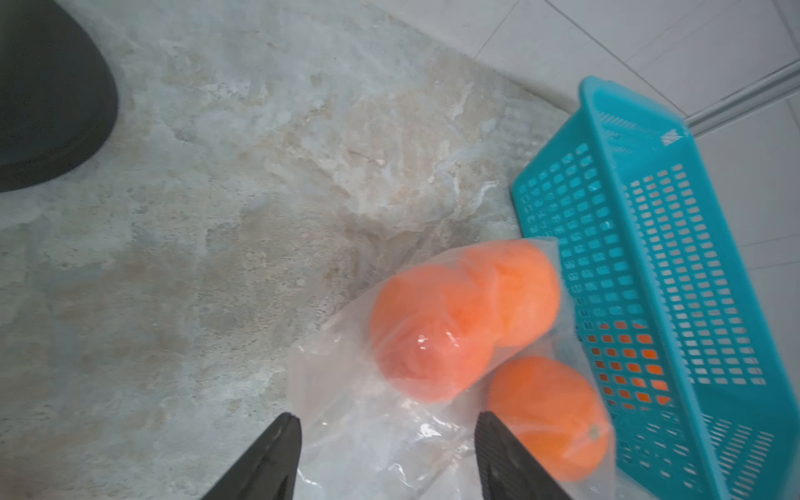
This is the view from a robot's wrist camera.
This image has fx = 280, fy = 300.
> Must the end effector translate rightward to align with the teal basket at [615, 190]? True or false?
true
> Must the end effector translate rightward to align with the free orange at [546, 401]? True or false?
true
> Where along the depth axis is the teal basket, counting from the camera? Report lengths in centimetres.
21.0 centimeters
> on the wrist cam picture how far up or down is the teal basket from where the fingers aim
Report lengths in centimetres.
3.6 centimeters up
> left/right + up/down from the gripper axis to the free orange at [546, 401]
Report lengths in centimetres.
10.1 centimeters right, then 7.3 centimeters down
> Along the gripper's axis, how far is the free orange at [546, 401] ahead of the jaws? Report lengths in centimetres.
6.1 centimeters
